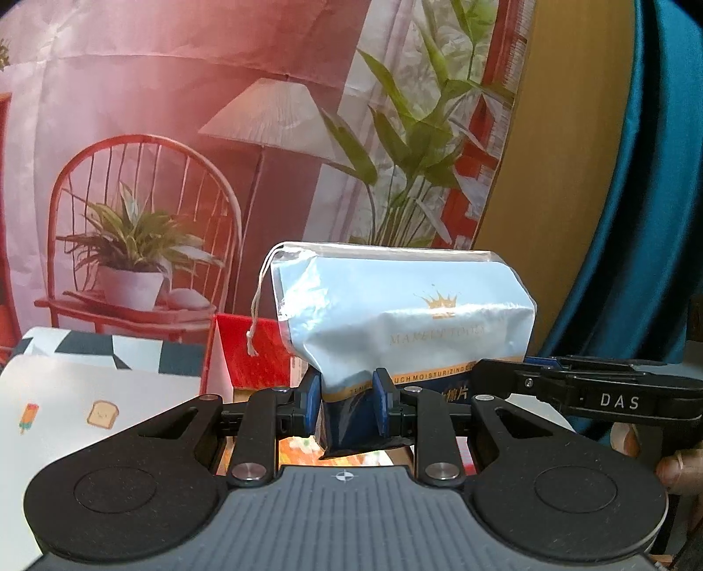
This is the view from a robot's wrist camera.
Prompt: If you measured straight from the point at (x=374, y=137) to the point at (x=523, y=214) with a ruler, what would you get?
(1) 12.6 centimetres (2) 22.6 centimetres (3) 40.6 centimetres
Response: 3

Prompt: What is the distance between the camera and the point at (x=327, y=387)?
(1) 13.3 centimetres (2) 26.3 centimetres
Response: 1

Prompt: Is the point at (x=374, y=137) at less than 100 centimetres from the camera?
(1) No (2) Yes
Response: 2

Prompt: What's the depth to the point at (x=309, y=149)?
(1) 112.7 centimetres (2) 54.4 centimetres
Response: 2

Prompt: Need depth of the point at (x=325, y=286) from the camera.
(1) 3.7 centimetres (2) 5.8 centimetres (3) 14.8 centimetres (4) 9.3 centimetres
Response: 3

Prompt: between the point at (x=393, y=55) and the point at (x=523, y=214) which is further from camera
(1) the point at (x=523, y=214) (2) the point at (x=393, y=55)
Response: 1

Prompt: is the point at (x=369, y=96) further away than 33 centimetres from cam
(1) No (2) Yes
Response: 2

